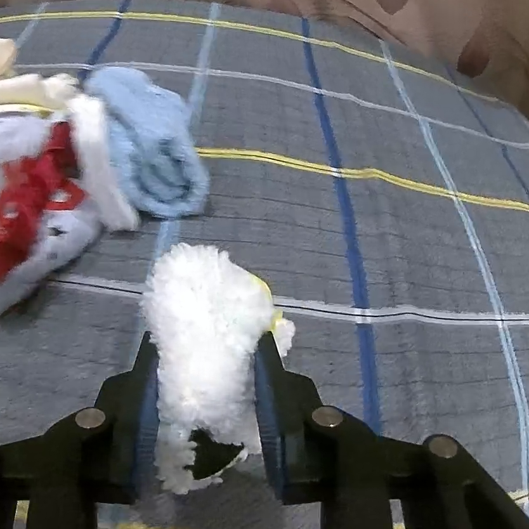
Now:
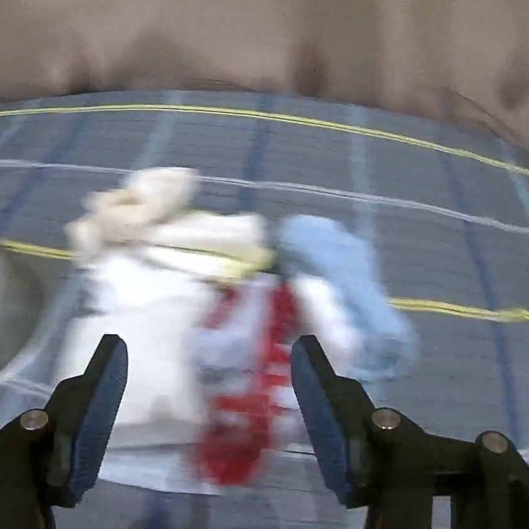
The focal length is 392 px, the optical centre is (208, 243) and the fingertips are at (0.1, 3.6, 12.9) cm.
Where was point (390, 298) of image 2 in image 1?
[209, 148]
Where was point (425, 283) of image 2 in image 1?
[256, 138]
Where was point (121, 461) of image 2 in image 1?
out of view
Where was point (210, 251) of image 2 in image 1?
[16, 102]
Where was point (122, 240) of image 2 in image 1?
out of view
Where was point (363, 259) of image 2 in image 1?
[172, 105]
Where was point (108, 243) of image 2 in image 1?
out of view
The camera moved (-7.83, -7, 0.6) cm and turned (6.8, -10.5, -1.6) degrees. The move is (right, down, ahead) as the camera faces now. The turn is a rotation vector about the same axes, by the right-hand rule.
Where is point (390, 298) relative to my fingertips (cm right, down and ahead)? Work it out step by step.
In image 1: (209, 148)
Lens distortion: too large to triangulate
Depth by eye ≈ 24.9 cm
Right of the camera ≈ 12.6 cm
Down from the camera ≈ 3.8 cm
From the fingertips = (right, down, depth) - fingertips = (12.6, 3.8, 24.9) - (0.1, 3.6, 12.9) = (12.5, 0.2, 12.0) cm
Between the fingers? no
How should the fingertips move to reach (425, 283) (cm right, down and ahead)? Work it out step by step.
In image 1: (256, 138)
Lens distortion: too large to triangulate
Depth by eye ≈ 25.5 cm
Right of the camera ≈ 16.0 cm
Down from the camera ≈ 2.9 cm
From the fingertips = (right, down, depth) - fingertips = (16.0, 2.9, 25.5) - (0.1, 3.6, 12.9) = (15.9, -0.7, 12.6) cm
Between the fingers? no
